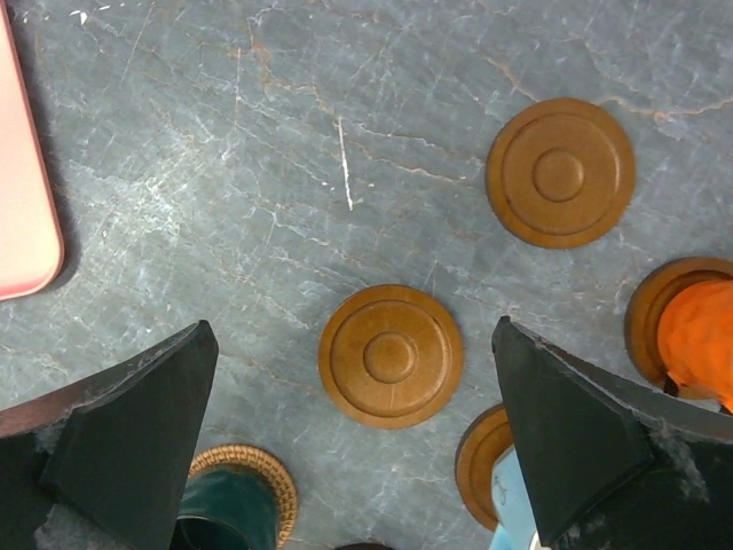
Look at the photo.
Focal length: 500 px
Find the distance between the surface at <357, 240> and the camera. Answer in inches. 14.8 inches
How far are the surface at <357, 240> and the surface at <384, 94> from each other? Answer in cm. 11.0 centimeters
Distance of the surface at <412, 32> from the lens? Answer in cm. 36.5 centimeters
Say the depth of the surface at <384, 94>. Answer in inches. 14.5 inches
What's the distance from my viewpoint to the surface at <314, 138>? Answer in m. 0.369 meters
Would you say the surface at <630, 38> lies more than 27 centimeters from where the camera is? yes
